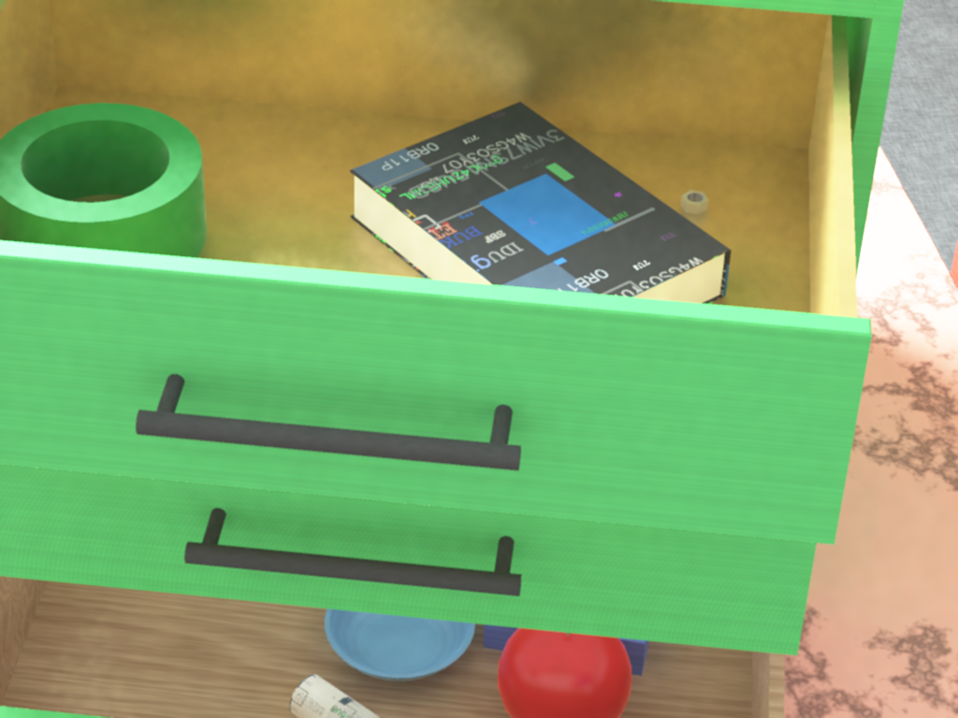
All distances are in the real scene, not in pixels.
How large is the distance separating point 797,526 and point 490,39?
37.0 cm

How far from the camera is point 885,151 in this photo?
3198mm

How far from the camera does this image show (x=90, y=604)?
4.438ft

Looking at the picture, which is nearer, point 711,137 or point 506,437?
point 506,437

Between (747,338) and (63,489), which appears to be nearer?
(747,338)

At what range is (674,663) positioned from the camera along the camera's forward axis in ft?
4.360

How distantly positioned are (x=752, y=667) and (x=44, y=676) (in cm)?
42.0

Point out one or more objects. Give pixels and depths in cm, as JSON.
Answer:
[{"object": "nut", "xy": [694, 202], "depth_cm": 120.2}, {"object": "book", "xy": [532, 215], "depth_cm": 114.7}]

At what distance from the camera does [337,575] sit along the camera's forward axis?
109.6 centimetres

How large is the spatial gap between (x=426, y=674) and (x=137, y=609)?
19.0cm

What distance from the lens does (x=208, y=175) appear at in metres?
1.221

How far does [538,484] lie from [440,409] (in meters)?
0.060

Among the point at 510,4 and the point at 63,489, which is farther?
the point at 510,4

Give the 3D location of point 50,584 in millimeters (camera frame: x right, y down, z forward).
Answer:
(-263, 139, 1365)

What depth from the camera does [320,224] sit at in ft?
3.896

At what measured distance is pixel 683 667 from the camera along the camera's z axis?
1.327m

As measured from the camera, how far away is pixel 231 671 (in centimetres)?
131.3

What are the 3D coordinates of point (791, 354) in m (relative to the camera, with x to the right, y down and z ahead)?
(0.133, -0.002, 0.943)
